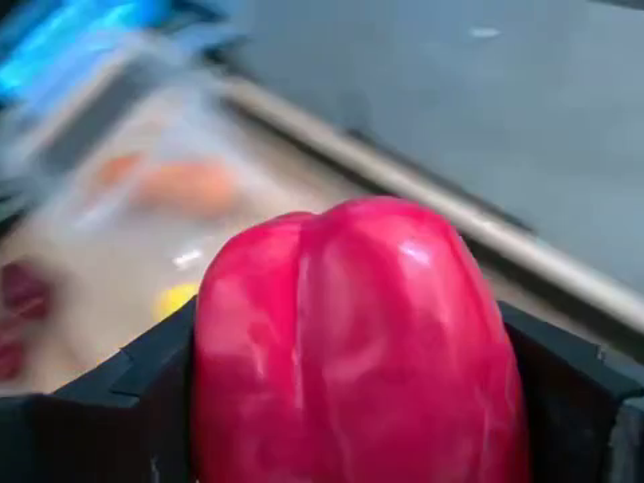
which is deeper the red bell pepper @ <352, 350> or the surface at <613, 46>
The more distant is the surface at <613, 46>.
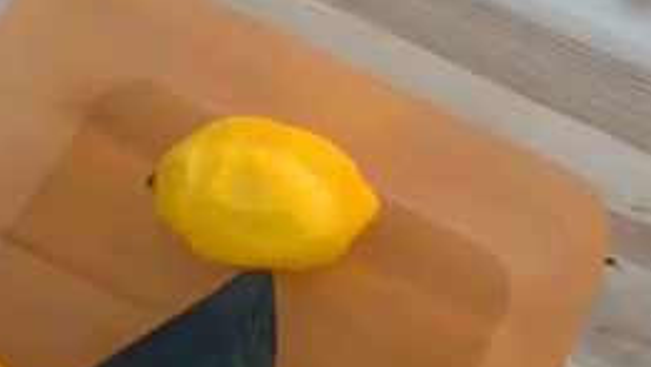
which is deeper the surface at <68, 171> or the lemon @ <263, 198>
The more distant is the surface at <68, 171>.
